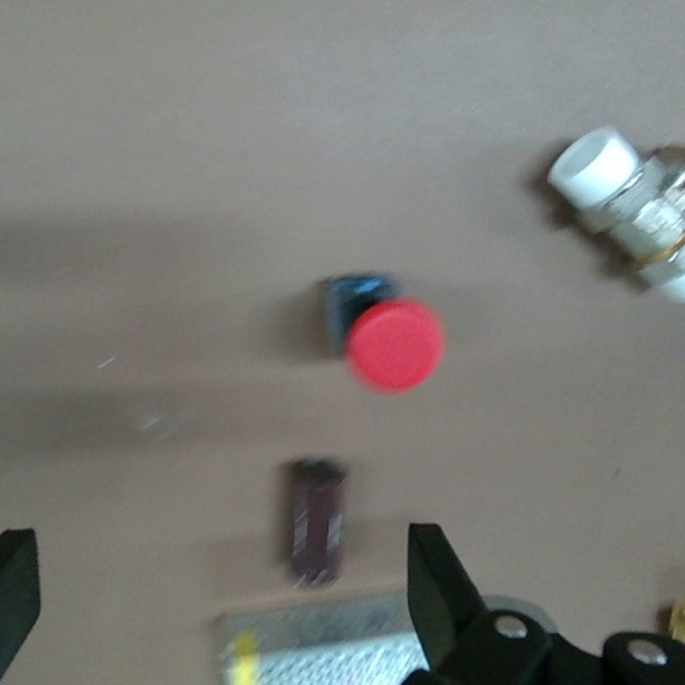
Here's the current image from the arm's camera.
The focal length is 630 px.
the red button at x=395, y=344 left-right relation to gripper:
right
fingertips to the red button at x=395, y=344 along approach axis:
100 millimeters
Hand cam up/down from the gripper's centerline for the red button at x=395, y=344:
up
